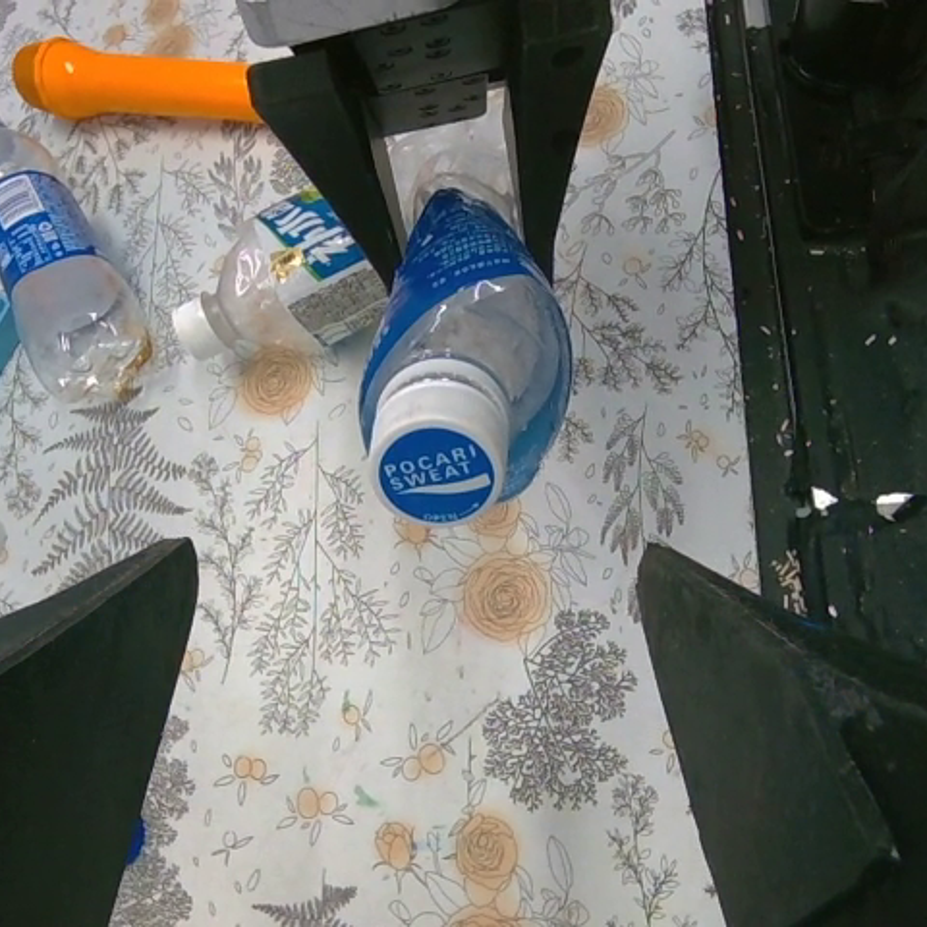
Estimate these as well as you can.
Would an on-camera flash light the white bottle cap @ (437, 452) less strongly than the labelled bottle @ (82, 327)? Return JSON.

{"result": "no"}

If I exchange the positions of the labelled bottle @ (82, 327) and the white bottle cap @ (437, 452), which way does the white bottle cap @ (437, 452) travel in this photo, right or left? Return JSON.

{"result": "left"}

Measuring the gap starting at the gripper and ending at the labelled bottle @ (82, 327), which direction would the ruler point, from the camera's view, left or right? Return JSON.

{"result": "left"}

